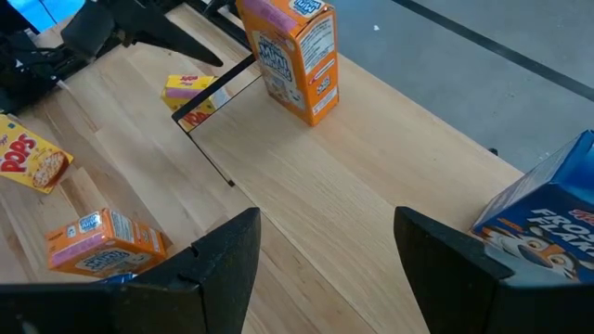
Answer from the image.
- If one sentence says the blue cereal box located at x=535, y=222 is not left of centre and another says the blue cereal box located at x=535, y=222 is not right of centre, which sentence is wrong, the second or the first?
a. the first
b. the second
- b
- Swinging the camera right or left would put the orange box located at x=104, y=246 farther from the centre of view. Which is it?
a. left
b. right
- b
